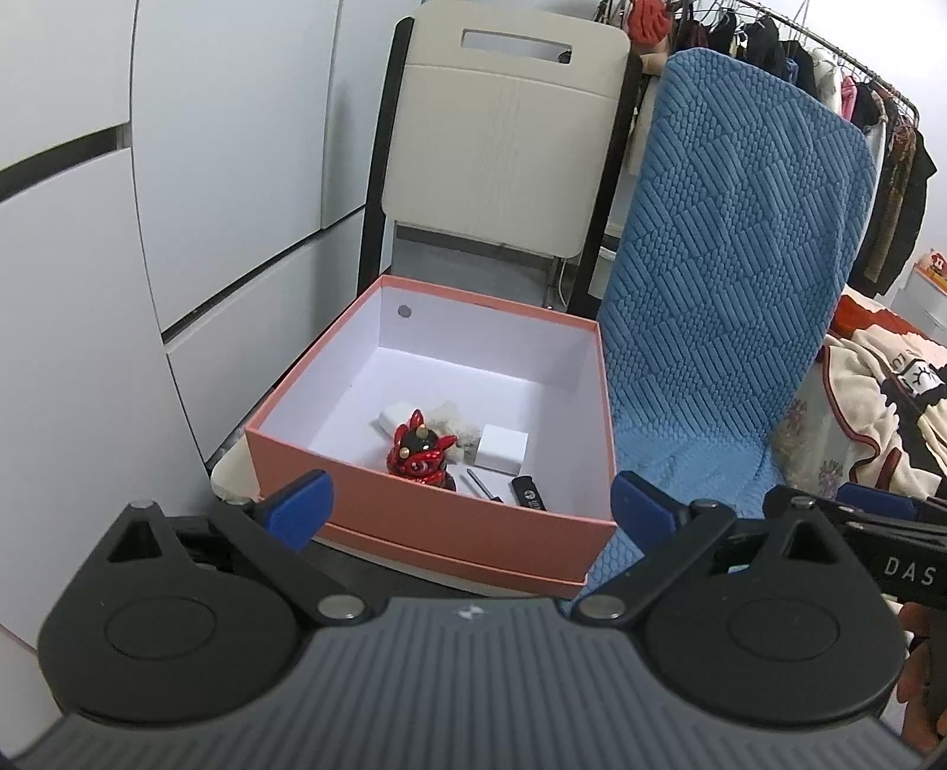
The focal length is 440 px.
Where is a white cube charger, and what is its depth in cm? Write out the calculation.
Position in the image: (501, 450)
Endpoints: (479, 444), (525, 455)
Apparent size = √((525 − 479)² + (455 − 444)²) = 47 px
Physical size ≈ 5.2 cm
Distance from the camera = focal length × physical size / apparent size = 440 × 5.2 / 47 = 48.7 cm
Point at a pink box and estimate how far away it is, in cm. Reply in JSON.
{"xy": [518, 367], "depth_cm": 62.8}
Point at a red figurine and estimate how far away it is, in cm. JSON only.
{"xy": [415, 458], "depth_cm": 39.0}
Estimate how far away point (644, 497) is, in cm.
11.5
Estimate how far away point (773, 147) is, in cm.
41.6
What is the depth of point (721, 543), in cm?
8.0
